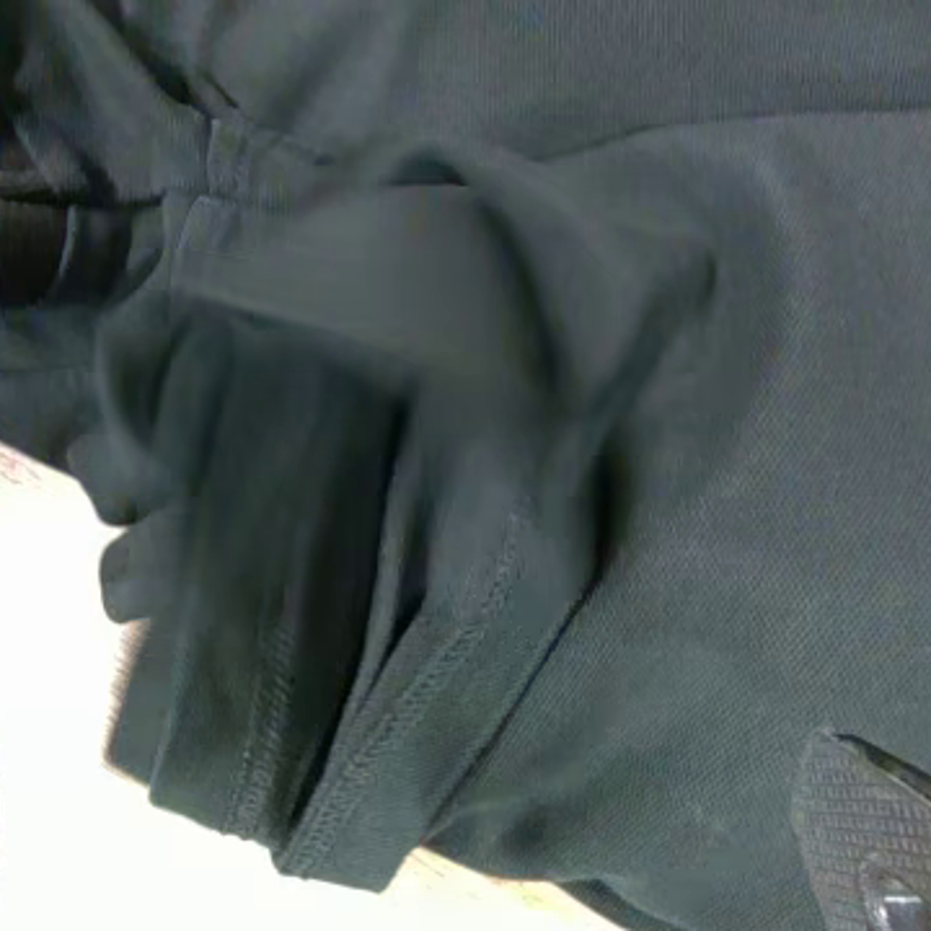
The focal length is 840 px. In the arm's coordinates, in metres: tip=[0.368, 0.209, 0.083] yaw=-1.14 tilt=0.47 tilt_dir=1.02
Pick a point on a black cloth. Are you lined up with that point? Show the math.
Black cloth: pixel (621, 353)
Where the gripper would land: (511, 629)
Error right in the picture ≈ 0.020 m
Error up in the picture ≈ 0.053 m
Picture right, in the arm's axes = (cos(yaw), sin(yaw)) = (cos(-1.14), sin(-1.14)) = (0.418, -0.909)
Picture up, in the arm's axes = (-sin(yaw), cos(yaw)) = (0.909, 0.418)
Move = error right × picture right + error up × picture up = 0.020 × (0.418, -0.909) + 0.053 × (0.909, 0.418) = (0.057, 0.004) m
Goal = tip + move = (0.368, 0.209) + (0.057, 0.004) = (0.425, 0.213) m
Length of the move = √(0.057² + 0.004²) = 0.057 m
Lined up (within 0.02 m)? 0.057 ≥ 0.02, so no
